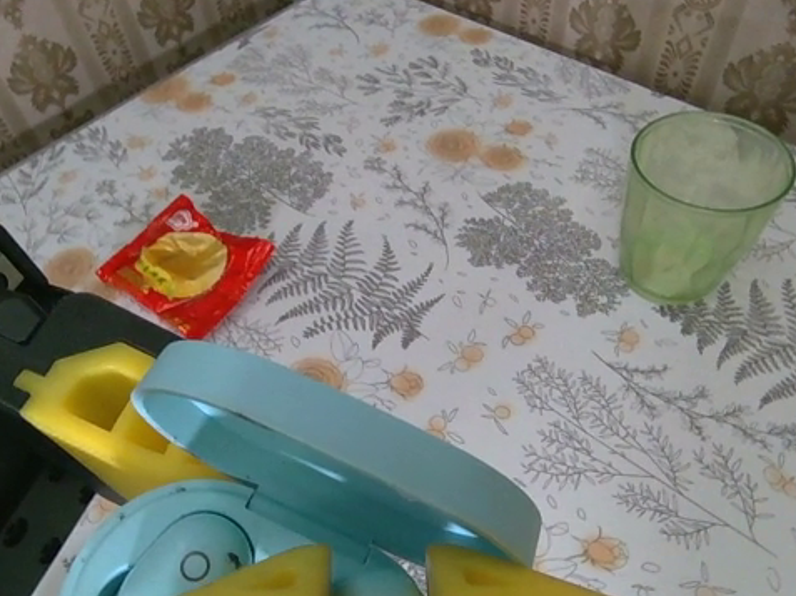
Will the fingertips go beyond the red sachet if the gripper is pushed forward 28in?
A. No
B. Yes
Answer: B. Yes
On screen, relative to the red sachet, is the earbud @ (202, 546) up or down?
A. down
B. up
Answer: A. down
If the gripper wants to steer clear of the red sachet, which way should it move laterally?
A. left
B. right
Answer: B. right
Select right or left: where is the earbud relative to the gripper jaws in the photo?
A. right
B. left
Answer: B. left
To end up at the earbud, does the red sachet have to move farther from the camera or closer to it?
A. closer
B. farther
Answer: A. closer
